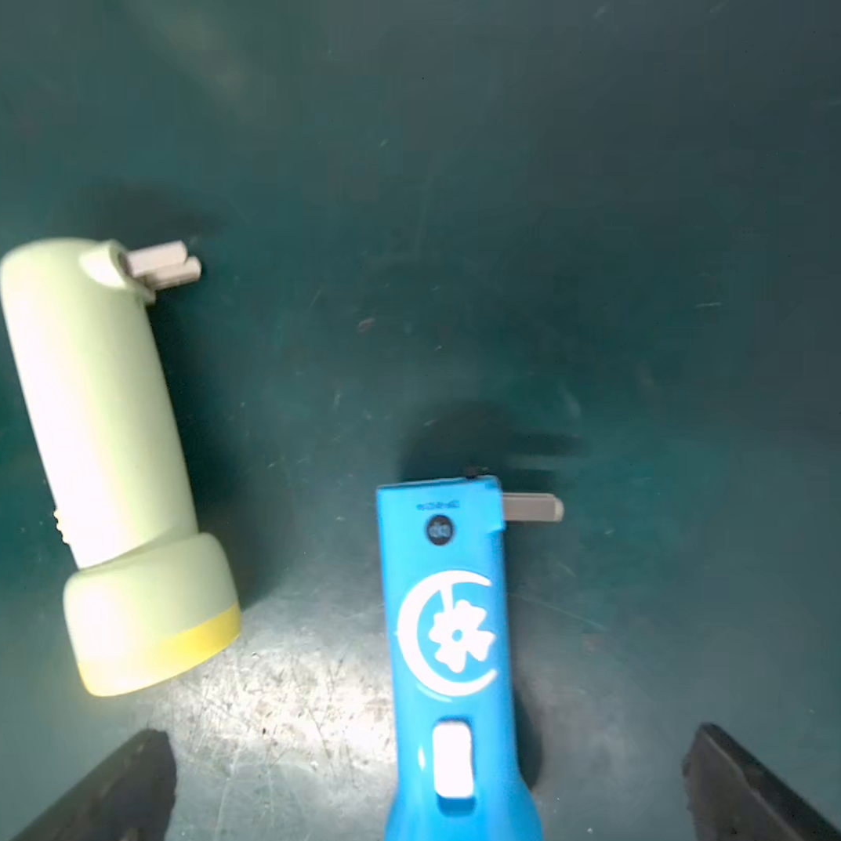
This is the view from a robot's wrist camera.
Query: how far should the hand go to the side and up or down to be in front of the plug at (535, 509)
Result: Right 37 millimeters, up 2 millimeters
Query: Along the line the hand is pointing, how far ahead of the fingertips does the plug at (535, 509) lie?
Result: About 79 millimeters
